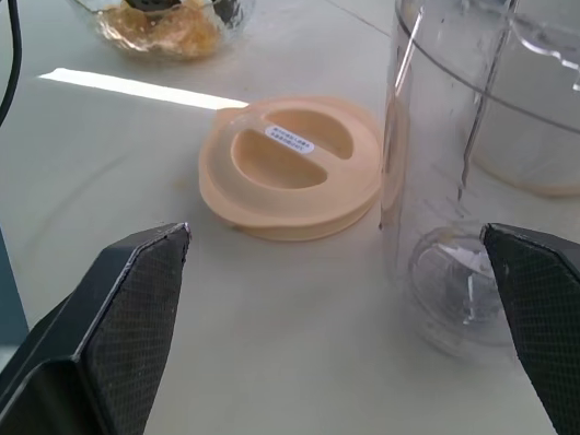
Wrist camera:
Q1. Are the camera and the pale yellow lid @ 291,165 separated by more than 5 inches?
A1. yes

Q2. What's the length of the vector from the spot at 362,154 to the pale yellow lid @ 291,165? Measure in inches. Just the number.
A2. 2

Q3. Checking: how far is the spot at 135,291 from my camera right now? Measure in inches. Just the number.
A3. 3

